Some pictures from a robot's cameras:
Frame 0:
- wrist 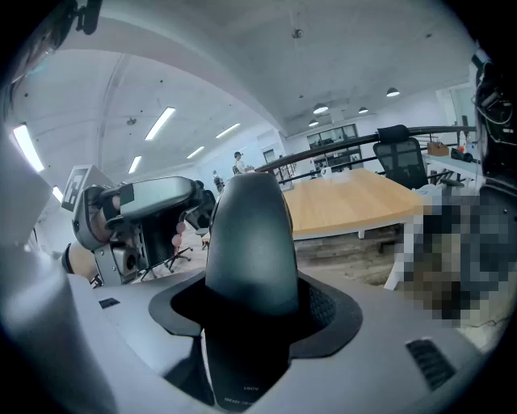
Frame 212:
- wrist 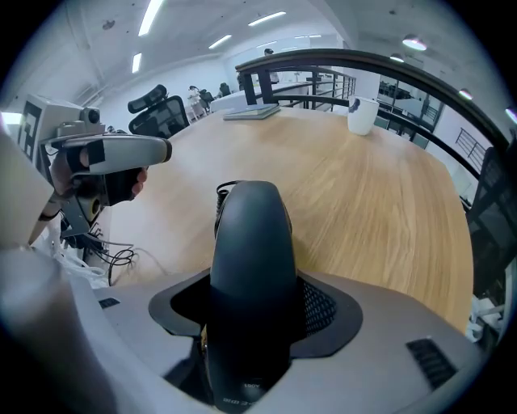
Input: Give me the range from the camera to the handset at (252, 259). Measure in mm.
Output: 75 mm
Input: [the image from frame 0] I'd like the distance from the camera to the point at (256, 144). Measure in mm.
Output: 5017 mm
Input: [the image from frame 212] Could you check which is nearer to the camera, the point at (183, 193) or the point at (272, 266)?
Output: The point at (272, 266)
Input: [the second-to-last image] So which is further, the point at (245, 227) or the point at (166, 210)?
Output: The point at (166, 210)
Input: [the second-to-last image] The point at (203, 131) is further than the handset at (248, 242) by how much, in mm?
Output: 4228 mm
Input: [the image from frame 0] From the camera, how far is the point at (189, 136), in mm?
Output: 4155 mm
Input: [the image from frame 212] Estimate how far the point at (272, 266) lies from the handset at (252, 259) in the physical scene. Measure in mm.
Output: 15 mm
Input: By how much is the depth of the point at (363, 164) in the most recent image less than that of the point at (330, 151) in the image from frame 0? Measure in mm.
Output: 871 mm
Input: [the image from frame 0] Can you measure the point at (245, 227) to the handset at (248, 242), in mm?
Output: 11 mm
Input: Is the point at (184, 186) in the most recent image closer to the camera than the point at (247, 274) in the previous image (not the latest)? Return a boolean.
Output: False
